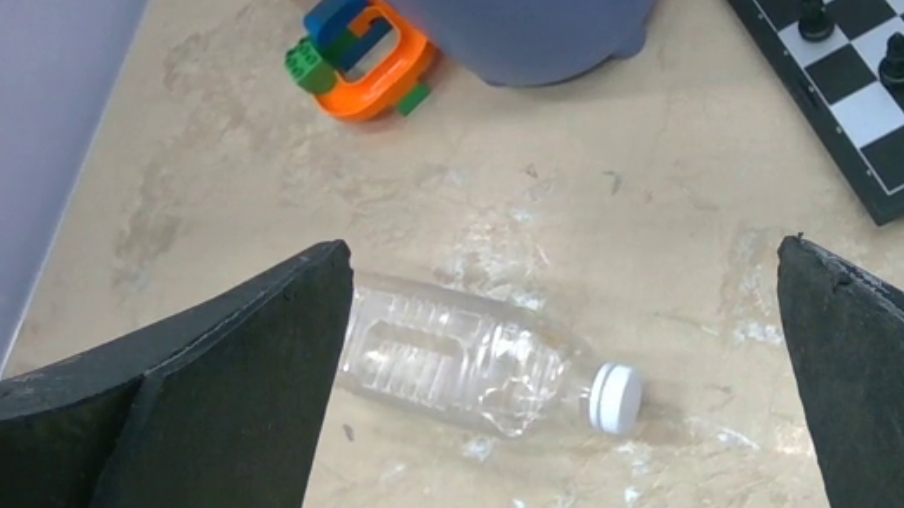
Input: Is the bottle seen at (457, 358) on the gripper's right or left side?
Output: Left.
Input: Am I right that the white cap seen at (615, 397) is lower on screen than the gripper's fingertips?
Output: Yes.
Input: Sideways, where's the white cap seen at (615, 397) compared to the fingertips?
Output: Right 0.031 m.
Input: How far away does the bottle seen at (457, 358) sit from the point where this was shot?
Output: 0.464 m.
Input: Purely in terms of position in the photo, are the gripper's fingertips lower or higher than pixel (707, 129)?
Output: Lower.
